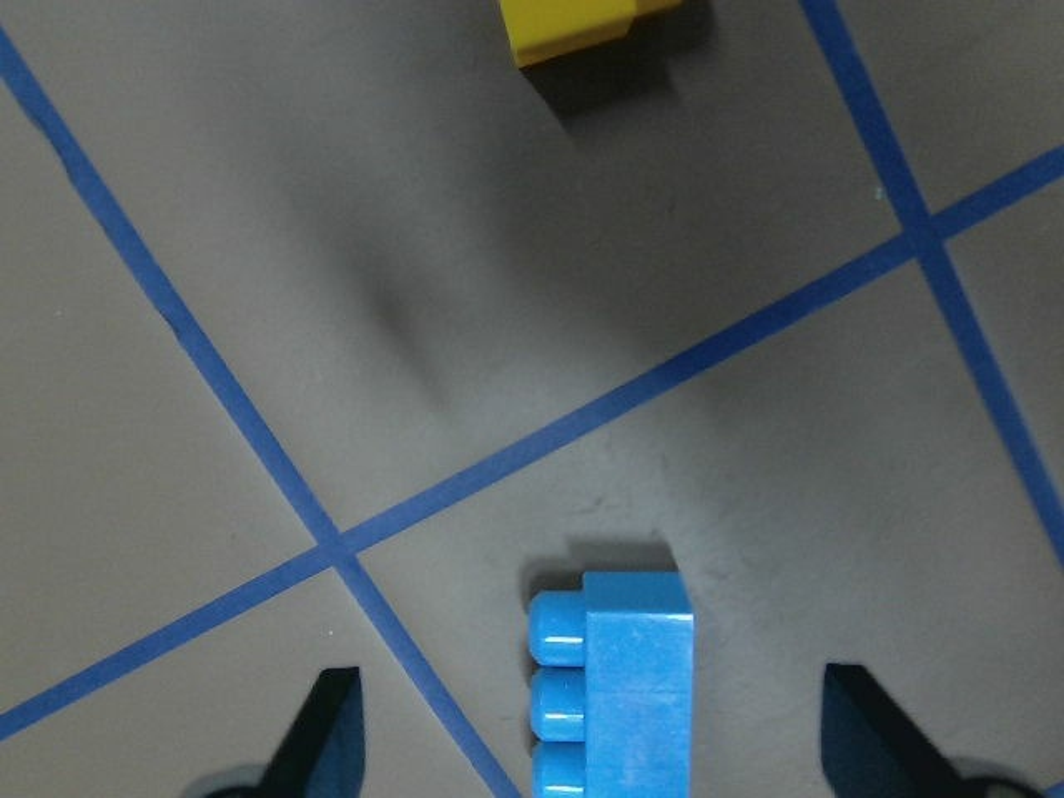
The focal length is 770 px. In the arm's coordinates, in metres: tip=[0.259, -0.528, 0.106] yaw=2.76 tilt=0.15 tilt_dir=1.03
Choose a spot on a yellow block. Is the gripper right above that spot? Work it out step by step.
Yellow block: at (544, 29)
Where the gripper would land: (579, 485)
Offset right in the picture ≈ -0.012 m
Offset up in the picture ≈ 0.145 m
Picture right, in the arm's axes = (cos(yaw), sin(yaw)) = (cos(2.76), sin(2.76)) = (-0.928, 0.372)
Picture up, in the arm's axes = (-sin(yaw), cos(yaw)) = (-0.372, -0.928)
Move = offset right × picture right + offset up × picture up = -0.012 × (-0.928, 0.372) + 0.145 × (-0.372, -0.928) = (-0.043, -0.139) m
New position = tip + move = (0.259, -0.528) + (-0.043, -0.139) = (0.216, -0.667) m
Length of the move = √((-0.043)² + (-0.139)²) = 0.145 m
Lined up (within 0.02 m)? 0.145 ≥ 0.02, so no
